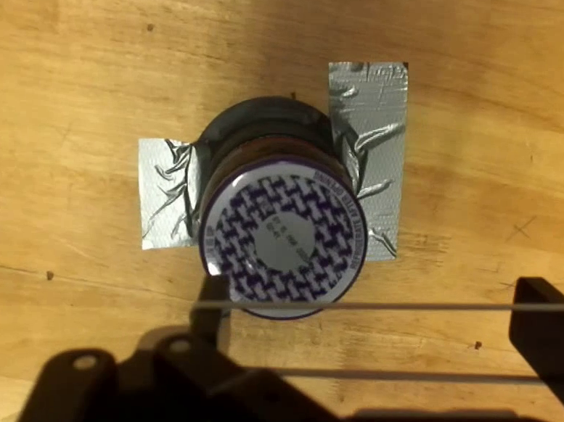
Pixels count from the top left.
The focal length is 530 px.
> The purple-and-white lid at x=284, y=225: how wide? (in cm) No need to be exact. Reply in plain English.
I'd say 6cm.
